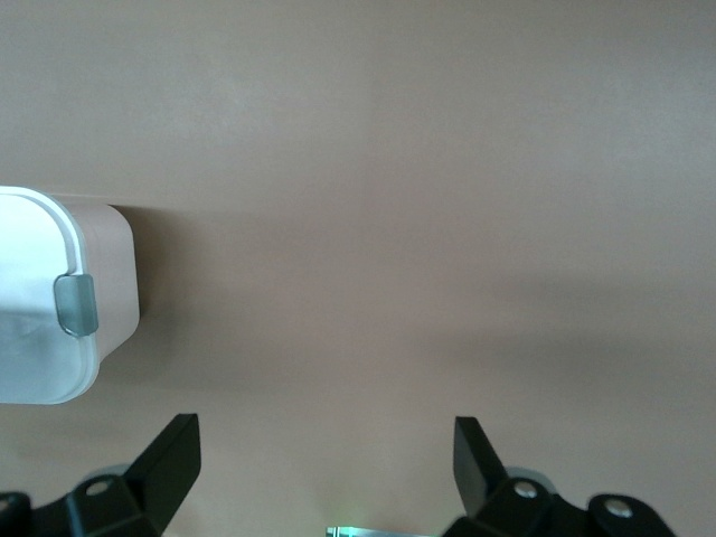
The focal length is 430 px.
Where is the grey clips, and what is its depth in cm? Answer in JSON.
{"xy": [75, 305], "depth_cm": 44.4}
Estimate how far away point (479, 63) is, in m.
0.508
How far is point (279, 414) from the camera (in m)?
0.632
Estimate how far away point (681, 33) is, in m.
0.487
